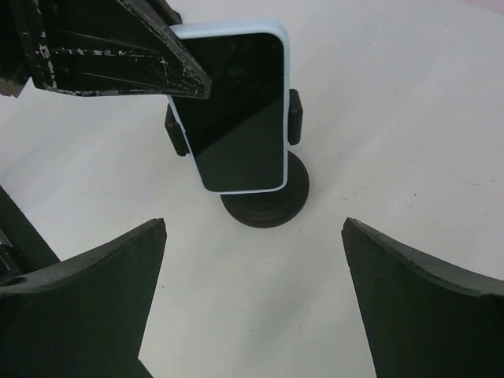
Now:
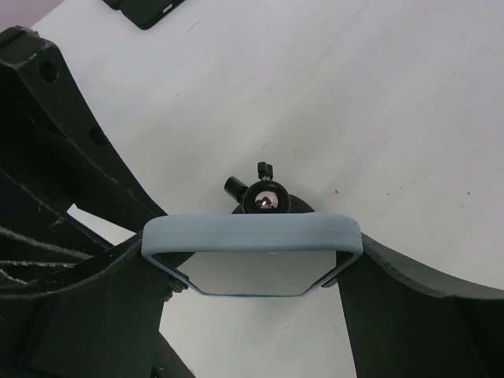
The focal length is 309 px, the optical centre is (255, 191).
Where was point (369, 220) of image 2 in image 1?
[326, 223]
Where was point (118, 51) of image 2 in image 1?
hidden
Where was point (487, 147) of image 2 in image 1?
[427, 154]
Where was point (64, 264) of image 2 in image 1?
moved
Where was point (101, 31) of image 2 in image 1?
hidden
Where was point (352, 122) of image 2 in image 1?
[308, 137]
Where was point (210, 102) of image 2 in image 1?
hidden
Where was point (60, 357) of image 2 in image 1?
on the gripper
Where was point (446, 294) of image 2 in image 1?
on the gripper
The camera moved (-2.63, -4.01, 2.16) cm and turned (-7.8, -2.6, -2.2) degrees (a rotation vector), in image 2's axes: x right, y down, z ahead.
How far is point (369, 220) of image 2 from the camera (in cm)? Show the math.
In image 1: (326, 223)
Lens distortion: small
With the camera's turn undone = (326, 223) rotated by (7.8, 2.6, 2.2) degrees = (340, 184)
Shift in y = 184 − 220 = -36 px
Pixels from centre = 184 − 191 = -7 px
Depth = (focal length × move down − pixels from centre × move ahead) / shift = (309 × (-4.01) − (-7) × 2.16) / (-36) = (-1239.09 − (-15.12)) / (-36) = -1223.97 / (-36) = 34.0 cm
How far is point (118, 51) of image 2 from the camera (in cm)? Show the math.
In image 1: hidden, so can't triangulate
Depth ≈ 47.9 cm
